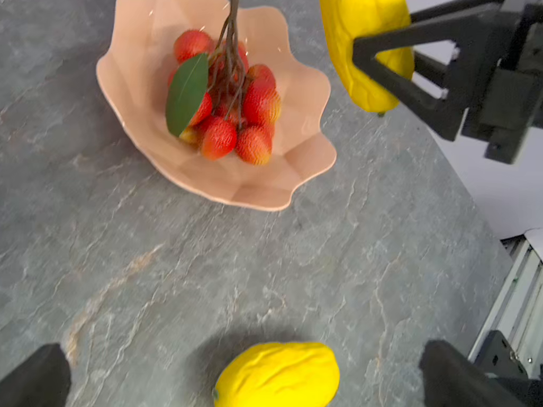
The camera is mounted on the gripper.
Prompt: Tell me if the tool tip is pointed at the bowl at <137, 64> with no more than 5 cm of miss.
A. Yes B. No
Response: B

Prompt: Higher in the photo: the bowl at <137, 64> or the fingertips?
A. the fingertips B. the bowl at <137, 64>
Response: B

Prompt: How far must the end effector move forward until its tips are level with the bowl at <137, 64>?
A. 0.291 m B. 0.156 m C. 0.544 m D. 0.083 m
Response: A

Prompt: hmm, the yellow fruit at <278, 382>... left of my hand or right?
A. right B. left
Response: A

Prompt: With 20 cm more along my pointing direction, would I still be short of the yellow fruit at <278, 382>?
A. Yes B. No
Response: B

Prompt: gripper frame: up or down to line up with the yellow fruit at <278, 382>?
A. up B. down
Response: B

